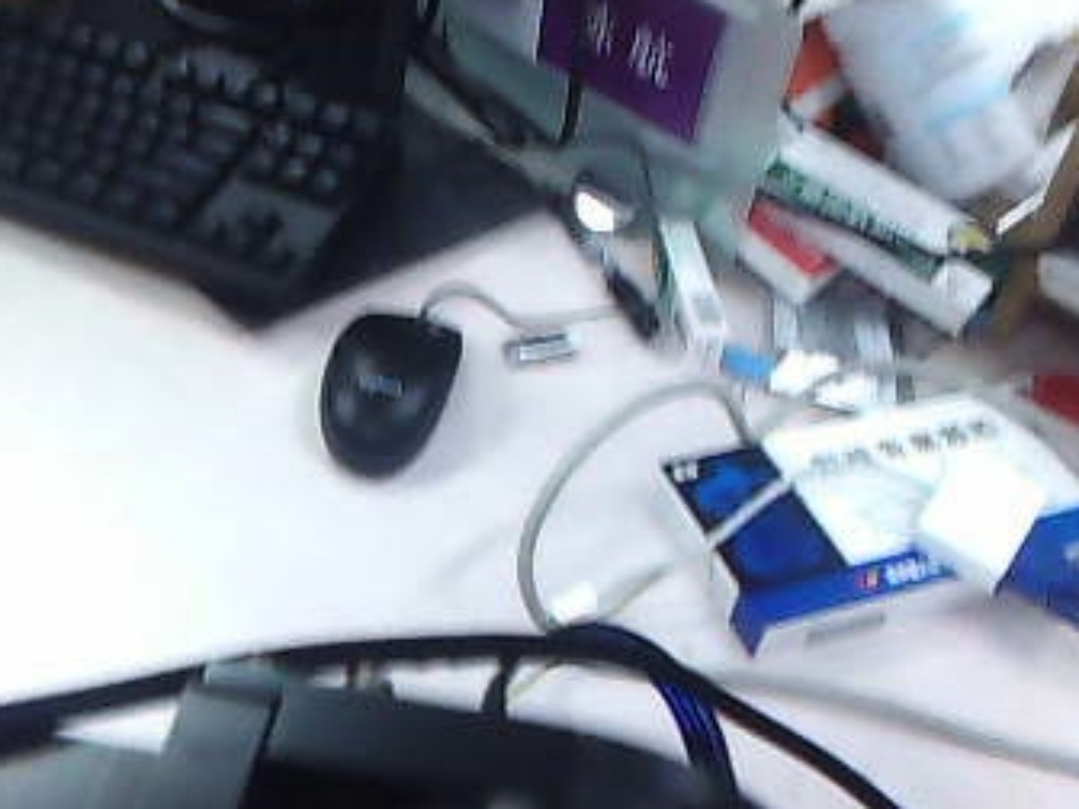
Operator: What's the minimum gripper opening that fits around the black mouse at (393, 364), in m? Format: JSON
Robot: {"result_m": 0.058}
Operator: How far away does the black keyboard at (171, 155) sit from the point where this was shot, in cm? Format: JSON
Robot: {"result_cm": 78.5}
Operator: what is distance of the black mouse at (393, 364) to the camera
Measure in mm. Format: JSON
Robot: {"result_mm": 687}
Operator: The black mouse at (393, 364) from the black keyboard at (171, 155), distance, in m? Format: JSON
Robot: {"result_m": 0.187}
